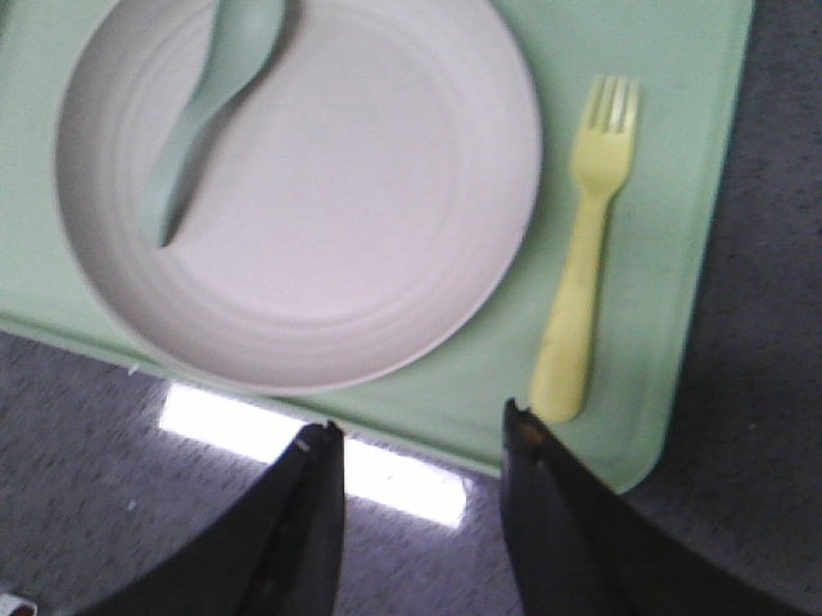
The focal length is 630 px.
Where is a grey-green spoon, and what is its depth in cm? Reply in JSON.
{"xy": [247, 28], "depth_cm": 32.2}
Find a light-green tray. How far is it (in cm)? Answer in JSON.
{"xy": [438, 404], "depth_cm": 29.1}
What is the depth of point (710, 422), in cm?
27.5
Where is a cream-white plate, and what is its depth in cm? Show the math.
Position in the image: (357, 217)
Opposite edges: (59, 197), (534, 197)
Apparent size = 534 − 59 = 475 px
Physical size ≈ 21.7 cm
Depth = focal length × physical size / apparent size = 630 × 21.7 / 475 = 28.8 cm
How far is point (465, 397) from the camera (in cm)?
29.0
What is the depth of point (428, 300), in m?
0.295
